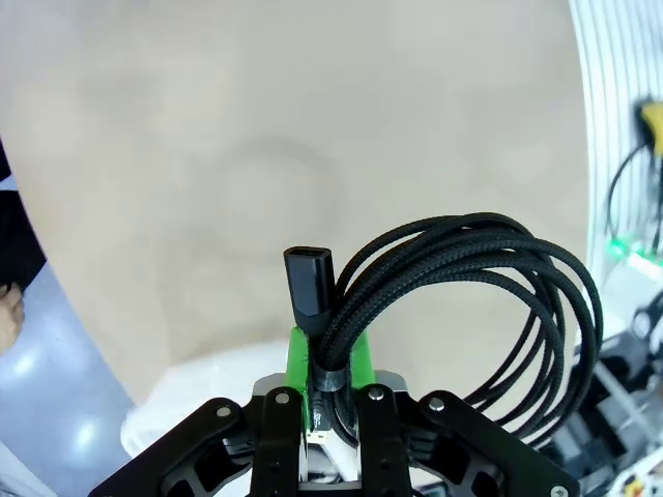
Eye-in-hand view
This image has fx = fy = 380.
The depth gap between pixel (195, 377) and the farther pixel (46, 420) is 1402 millimeters.
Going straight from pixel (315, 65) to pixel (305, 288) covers 224 millimeters.
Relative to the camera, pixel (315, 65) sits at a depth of 280 millimeters.
